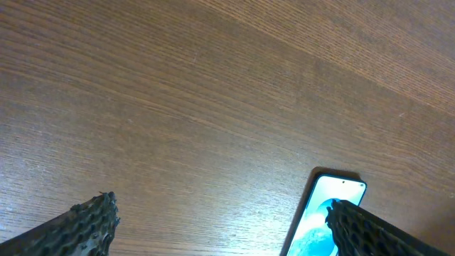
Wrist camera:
jaws-to-phone translation - right 11.0 cm, down 19.3 cm, forward 13.4 cm
